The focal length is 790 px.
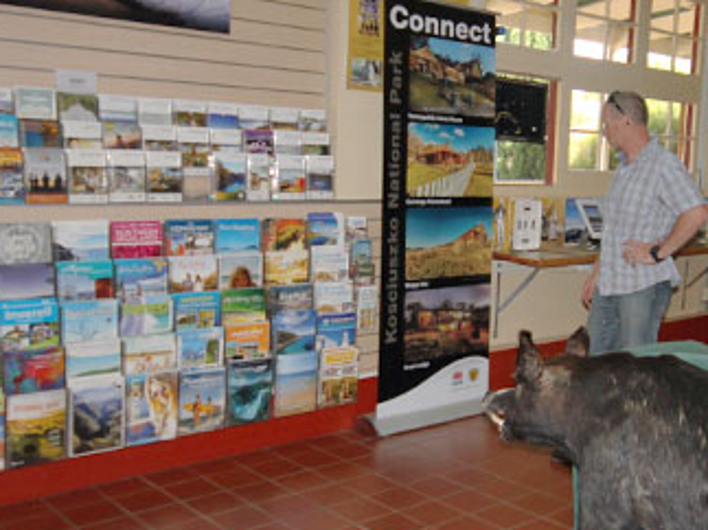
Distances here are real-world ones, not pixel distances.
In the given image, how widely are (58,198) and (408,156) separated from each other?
1854mm

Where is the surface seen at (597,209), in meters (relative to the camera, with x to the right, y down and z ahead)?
(1.91, -0.43, 5.94)

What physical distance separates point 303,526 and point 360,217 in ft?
6.34

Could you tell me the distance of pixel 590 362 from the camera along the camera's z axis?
7.00ft

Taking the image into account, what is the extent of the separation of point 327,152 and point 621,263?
1.85m

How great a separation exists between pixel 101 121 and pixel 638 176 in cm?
266

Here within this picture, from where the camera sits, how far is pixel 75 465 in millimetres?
4122

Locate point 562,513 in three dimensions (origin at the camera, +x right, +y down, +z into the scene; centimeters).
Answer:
(101, 120, 369)

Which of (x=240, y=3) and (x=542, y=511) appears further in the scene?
(x=240, y=3)

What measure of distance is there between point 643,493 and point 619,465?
0.30 feet

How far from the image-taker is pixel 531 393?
215 cm

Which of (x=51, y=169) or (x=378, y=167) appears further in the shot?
(x=378, y=167)

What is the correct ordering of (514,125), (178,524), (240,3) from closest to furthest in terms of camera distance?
(178,524) → (240,3) → (514,125)

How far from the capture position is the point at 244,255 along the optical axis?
4453mm

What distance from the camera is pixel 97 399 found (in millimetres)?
4108

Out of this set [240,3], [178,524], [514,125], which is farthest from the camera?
[514,125]

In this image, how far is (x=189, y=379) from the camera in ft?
14.2

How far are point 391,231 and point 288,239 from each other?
23.5 inches

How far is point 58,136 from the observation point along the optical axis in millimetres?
3980

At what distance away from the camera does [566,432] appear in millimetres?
2118

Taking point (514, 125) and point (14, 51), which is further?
point (514, 125)

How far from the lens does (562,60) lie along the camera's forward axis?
5.63 metres

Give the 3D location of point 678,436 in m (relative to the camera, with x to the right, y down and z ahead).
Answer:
(0.81, 0.43, 1.87)
